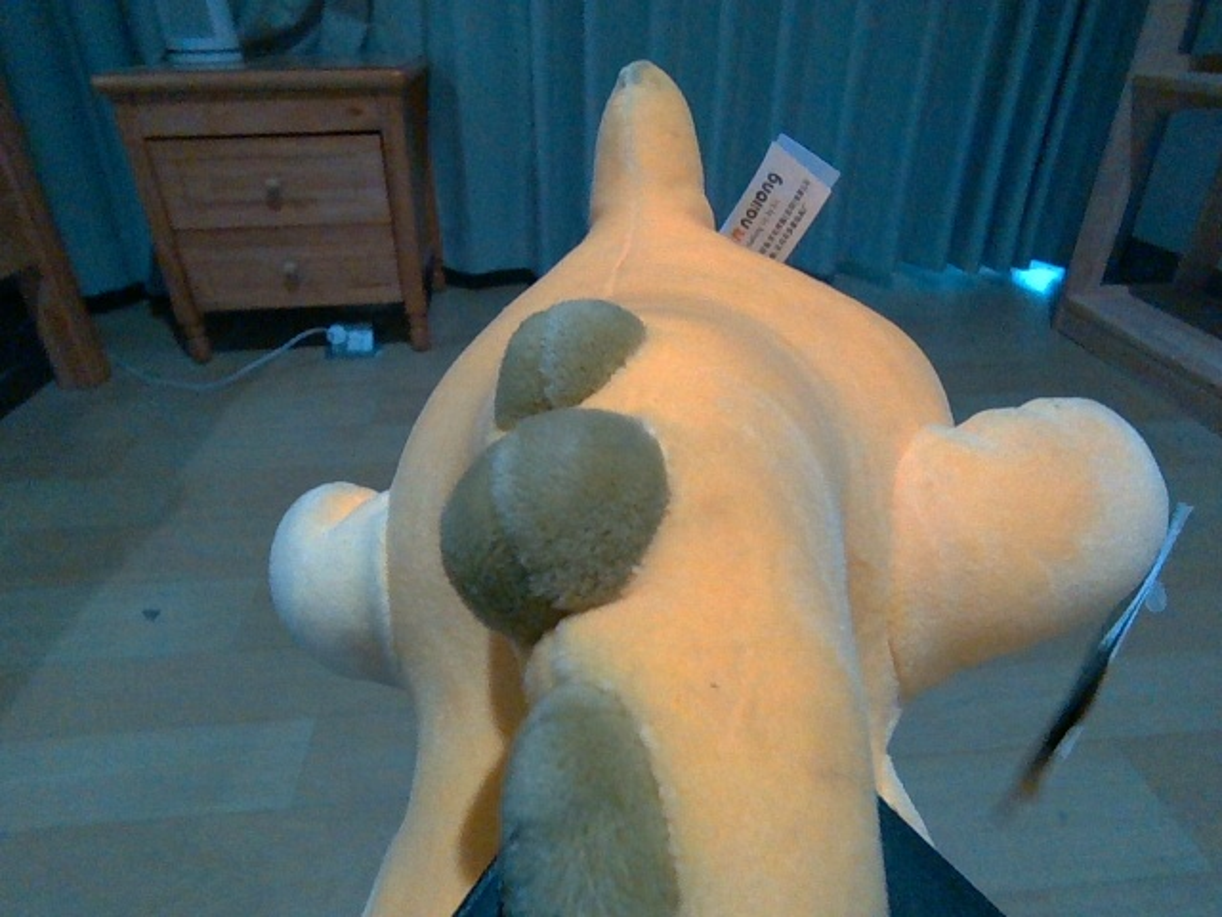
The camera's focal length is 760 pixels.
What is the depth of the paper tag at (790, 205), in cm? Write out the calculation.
Physical size ≈ 2.0 cm
Endpoints: (750, 182), (813, 219)
Size in pixels = √((813 - 750)² + (219 - 182)²) = 73 px
Distance from the camera = focal length × physical size / size in pixels = 760 × 2.0 / 73 = 20.8 cm
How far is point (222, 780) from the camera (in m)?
0.684
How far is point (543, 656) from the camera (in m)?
0.069
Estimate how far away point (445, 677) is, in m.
0.116
